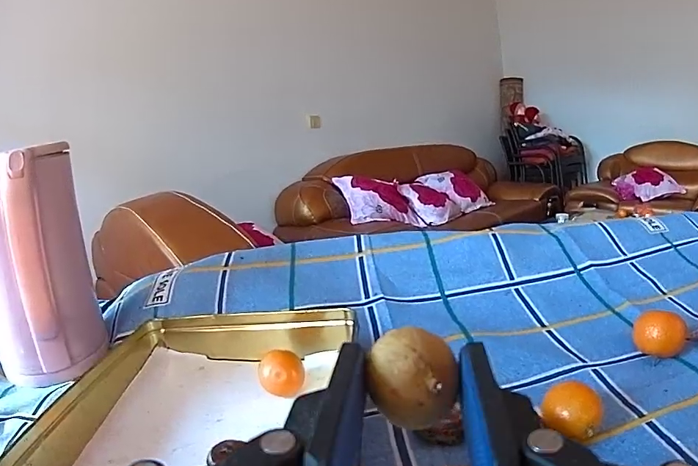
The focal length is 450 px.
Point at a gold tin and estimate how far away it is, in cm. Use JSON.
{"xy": [161, 335], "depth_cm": 35.3}
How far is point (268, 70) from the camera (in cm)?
264.6
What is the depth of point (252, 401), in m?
0.303
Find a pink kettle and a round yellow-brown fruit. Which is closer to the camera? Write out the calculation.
Pink kettle: at (31, 263), depth: about 26.2 cm
Round yellow-brown fruit: at (411, 374), depth: about 10.7 cm
Depths: 10.7 < 26.2
Closer to the camera: round yellow-brown fruit
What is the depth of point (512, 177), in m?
4.166
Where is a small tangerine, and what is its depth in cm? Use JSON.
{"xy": [281, 371], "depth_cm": 29.9}
